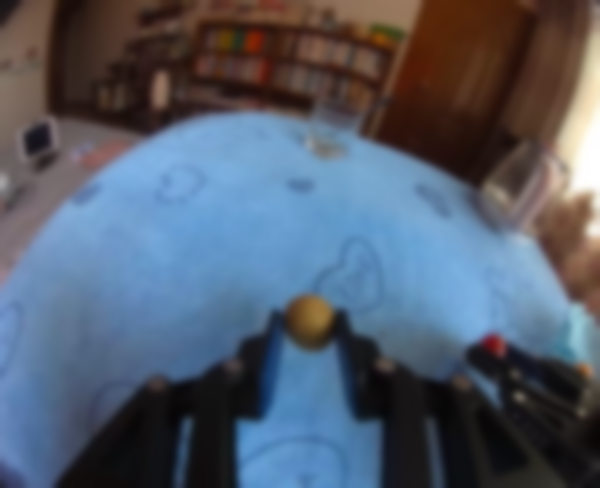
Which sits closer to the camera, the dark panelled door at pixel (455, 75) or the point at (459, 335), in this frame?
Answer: The point at (459, 335).
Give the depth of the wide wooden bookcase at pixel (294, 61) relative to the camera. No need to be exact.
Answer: Around 1495 mm.
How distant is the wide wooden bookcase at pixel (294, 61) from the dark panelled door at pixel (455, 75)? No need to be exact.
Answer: Around 1183 mm.
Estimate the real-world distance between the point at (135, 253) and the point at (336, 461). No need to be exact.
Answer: Around 197 mm.
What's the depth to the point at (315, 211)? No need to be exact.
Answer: Around 252 mm.
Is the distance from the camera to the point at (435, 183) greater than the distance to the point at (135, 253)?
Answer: Yes.
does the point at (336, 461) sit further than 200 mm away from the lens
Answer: No.
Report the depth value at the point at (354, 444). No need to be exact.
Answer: Around 112 mm.
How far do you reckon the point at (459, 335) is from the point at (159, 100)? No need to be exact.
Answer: Around 1955 mm.
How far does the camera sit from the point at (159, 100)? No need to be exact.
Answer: Around 1363 mm.
